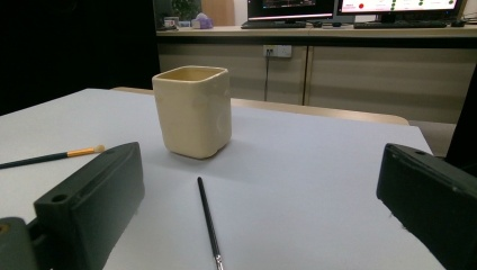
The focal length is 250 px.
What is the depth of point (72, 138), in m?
0.409
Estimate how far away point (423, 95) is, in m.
1.302
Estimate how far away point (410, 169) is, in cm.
7.5
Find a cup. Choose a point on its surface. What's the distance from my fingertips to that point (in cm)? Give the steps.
Where the fingertips would meet: pixel (257, 148), depth ≈ 11.2 cm
Cup: pixel (191, 87), depth ≈ 28.3 cm
Forward = object depth - fingertip depth = 28.3 - 11.2 = 17.1 cm
Right of the fingertips ≈ -6.2 cm
Down from the fingertips ≈ -6.1 cm
Distance = sqrt(forward^2 + right^2 + down^2) = sqrt(17.1^2 + (-6.2)^2 + (-6.1)^2) = 19.2 cm
